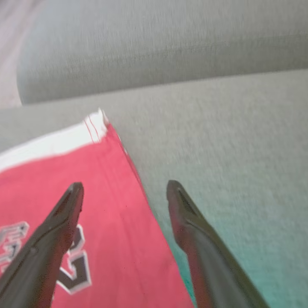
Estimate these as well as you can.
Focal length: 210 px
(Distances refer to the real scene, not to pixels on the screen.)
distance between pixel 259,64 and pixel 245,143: 224 mm
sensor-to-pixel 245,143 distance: 160 mm
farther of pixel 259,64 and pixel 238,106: Pixel 259,64
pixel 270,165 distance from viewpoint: 145 mm
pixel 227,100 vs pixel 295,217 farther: Pixel 227,100
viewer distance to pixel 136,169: 156 mm
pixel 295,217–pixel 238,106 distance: 97 mm
